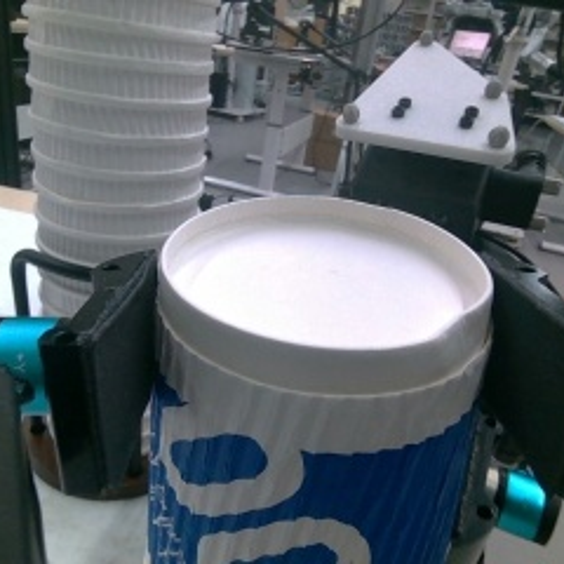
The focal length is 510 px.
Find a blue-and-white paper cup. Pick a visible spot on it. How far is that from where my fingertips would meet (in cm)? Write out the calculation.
Where the fingertips would meet: at (309, 315), depth ~ 11.4 cm
Blue-and-white paper cup: at (325, 294), depth ~ 8.9 cm
Forward = object depth - fingertip depth = 8.9 - 11.4 = -2.5 cm
Right of the fingertips ~ 0.1 cm
Down from the fingertips ~ -0.5 cm
Total distance = sqrt(forward**2 + right**2 + down**2) = sqrt((-2.5)**2 + 0.1**2 + (-0.5)**2) = 2.6 cm
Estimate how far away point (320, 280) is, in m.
0.093
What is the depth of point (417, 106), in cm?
16.1
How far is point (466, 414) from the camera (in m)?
0.084
